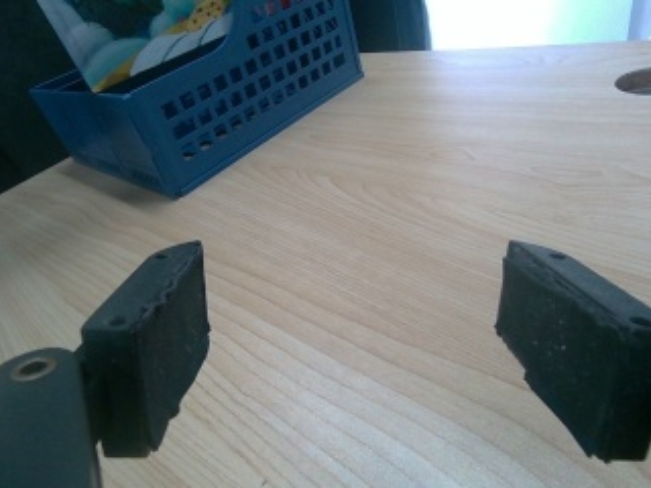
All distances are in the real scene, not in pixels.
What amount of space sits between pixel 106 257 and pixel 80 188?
172mm

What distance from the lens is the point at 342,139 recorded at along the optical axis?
37.6 cm

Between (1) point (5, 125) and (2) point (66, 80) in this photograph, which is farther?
(1) point (5, 125)

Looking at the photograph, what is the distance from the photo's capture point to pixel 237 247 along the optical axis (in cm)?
28.5

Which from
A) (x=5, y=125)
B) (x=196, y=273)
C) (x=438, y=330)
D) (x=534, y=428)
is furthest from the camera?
(x=5, y=125)

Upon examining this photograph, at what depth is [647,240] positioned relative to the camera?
0.203 metres

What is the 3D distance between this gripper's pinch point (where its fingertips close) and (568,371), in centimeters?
5.3

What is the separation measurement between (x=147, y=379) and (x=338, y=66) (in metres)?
0.448

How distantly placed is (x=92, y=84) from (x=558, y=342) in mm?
371

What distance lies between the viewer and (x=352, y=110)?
1.382ft

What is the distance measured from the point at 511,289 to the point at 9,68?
1.293 m

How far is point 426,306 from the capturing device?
20.6 centimetres

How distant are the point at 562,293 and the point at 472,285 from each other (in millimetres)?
132

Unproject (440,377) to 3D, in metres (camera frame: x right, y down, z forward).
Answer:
(0.045, 0.053, 0.175)

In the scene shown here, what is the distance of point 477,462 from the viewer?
147mm

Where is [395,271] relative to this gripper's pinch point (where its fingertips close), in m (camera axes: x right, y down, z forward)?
(0.030, 0.008, 0.117)

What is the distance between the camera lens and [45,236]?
0.378 metres

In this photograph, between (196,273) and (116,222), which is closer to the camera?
(196,273)

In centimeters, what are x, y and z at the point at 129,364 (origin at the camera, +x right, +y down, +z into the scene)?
(-3.0, 1.8, 6.6)

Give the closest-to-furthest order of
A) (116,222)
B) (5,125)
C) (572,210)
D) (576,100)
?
(572,210) < (576,100) < (116,222) < (5,125)

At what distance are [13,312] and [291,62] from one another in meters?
0.311

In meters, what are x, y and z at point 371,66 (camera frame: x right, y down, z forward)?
(0.053, -0.209, 0.518)

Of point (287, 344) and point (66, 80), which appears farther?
point (66, 80)

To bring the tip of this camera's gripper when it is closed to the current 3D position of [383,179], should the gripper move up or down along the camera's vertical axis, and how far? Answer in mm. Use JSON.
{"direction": "up", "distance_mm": 50}

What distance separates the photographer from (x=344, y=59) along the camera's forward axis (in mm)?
464

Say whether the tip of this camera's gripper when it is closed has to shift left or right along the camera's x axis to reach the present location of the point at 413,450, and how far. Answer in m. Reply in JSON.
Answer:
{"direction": "right", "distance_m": 0.025}

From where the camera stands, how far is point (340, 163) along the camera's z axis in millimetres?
342
